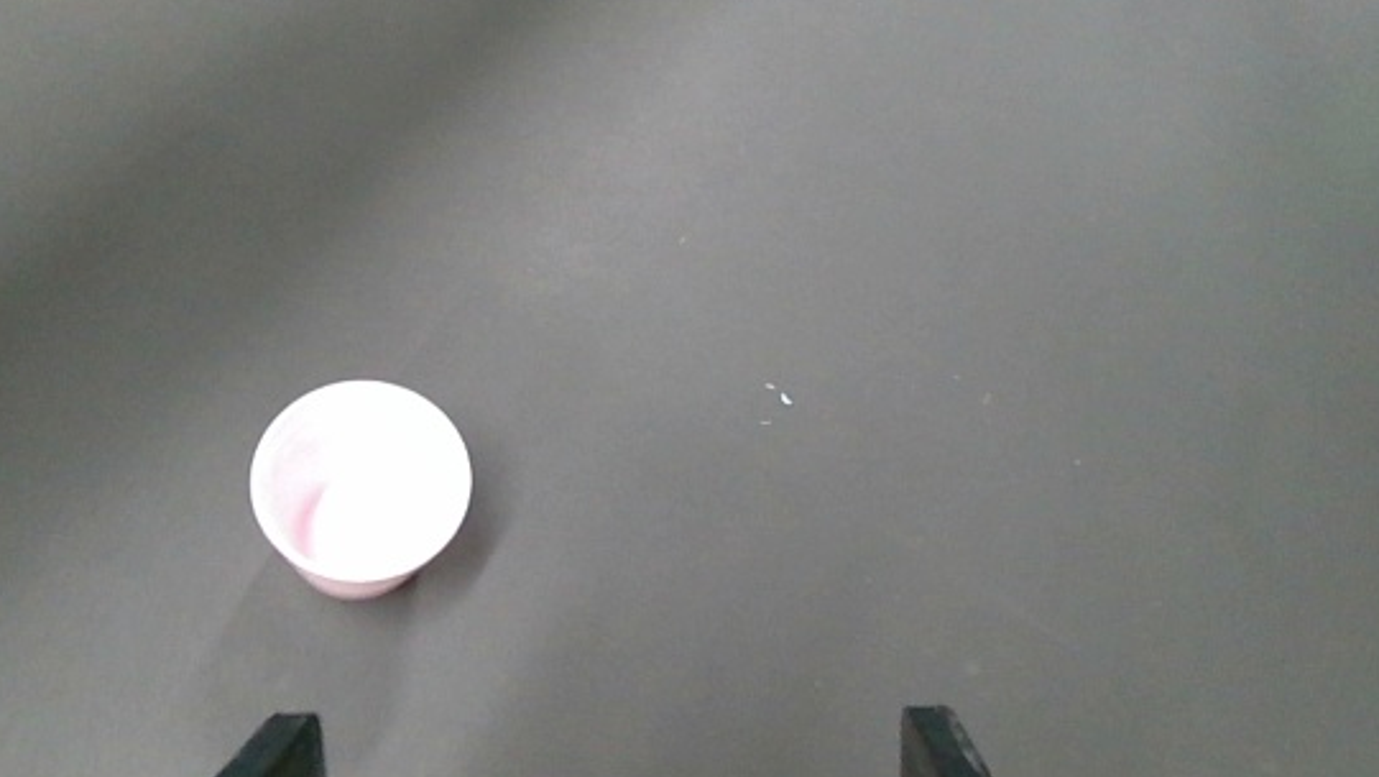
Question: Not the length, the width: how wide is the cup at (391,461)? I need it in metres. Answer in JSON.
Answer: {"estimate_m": 0.080}

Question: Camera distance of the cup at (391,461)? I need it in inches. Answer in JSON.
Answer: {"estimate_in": 15.6}

